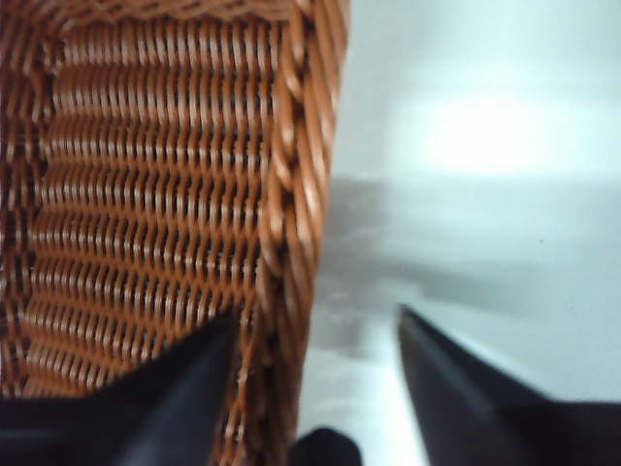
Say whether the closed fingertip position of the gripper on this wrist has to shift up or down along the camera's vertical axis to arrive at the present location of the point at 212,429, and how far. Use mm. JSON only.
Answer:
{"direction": "down", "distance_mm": 20}

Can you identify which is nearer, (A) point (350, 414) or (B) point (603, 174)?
(B) point (603, 174)

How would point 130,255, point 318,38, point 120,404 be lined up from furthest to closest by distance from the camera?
point 130,255 → point 318,38 → point 120,404

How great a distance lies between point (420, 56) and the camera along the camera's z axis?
15.6 cm

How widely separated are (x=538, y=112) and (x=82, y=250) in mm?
193

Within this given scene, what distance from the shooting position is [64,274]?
20.5cm

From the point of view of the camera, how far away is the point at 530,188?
0.472ft

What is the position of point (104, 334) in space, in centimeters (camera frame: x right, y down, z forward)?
(-9.5, 4.6, 19.6)

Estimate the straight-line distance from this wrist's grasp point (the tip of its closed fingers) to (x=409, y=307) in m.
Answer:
0.049

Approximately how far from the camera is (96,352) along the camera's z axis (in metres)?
0.197

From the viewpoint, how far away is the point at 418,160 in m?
0.157

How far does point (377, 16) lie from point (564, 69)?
0.066 meters

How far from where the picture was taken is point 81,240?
20.0 cm

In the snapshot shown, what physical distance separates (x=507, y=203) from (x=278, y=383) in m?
0.094

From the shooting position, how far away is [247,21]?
0.555 ft

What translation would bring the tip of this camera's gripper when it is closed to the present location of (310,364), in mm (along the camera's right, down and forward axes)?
(-4, 24, 53)

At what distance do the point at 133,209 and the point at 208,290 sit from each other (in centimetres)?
4.9

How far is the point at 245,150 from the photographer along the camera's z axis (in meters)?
0.174

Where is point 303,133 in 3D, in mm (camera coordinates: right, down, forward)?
(-4, -26, 117)

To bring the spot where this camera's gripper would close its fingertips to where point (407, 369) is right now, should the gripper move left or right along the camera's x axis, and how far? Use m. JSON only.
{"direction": "right", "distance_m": 0.024}

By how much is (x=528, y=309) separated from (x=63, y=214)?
0.201 meters

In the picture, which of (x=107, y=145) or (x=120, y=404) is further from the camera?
(x=107, y=145)

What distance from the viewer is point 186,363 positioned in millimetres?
93

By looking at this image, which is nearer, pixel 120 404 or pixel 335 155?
pixel 120 404

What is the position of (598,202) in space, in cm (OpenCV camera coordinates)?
(8.7, -0.9, 13.7)

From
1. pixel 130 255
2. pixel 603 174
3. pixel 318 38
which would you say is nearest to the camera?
pixel 318 38

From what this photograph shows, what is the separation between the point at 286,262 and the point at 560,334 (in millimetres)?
93
